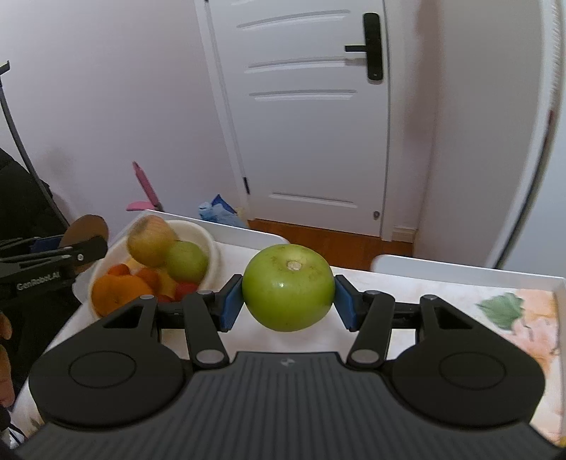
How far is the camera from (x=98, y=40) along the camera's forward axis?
1.817ft

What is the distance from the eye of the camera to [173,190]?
3.549ft

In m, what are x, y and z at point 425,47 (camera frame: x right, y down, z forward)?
(0.517, -0.644, 0.728)

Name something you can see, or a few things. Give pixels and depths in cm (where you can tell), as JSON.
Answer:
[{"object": "smooth green round apple", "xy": [288, 289], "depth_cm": 11.4}, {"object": "yellowish pear-like fruit", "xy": [150, 241], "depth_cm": 32.0}, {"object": "orange round fruit", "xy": [113, 295], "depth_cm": 23.2}, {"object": "pale tabletop", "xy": [449, 296]}]

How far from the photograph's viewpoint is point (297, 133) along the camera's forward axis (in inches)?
46.98

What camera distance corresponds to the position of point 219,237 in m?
0.379

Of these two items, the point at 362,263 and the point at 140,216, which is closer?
the point at 140,216

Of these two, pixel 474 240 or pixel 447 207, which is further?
pixel 447 207

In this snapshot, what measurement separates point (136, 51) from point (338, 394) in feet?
3.635

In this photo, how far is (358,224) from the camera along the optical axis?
1408 mm

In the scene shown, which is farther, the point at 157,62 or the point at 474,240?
the point at 157,62

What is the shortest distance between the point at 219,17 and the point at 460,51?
1025 mm

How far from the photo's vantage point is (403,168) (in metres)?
1.097

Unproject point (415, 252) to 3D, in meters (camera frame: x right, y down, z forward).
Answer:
(0.654, 0.162, 1.220)

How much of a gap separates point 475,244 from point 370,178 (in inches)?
33.64

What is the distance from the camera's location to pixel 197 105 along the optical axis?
111.1 cm

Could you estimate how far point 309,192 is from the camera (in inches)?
54.81

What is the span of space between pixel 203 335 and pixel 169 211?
1.127 m
